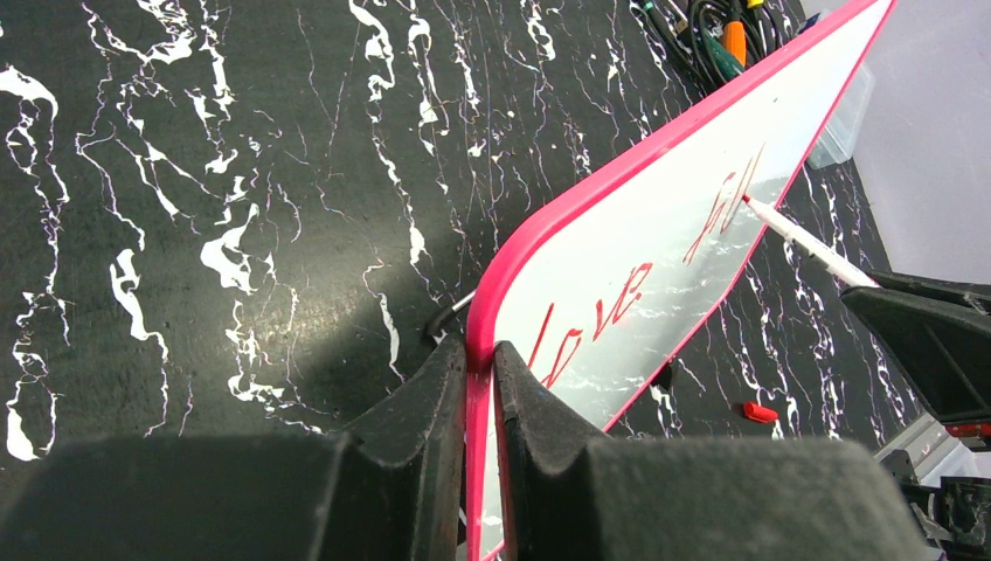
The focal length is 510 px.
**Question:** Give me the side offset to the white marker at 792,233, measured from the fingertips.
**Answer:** 6.9 inches to the right

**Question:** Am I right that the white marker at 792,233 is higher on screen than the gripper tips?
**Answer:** yes

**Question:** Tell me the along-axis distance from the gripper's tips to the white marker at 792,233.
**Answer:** 4.7 inches

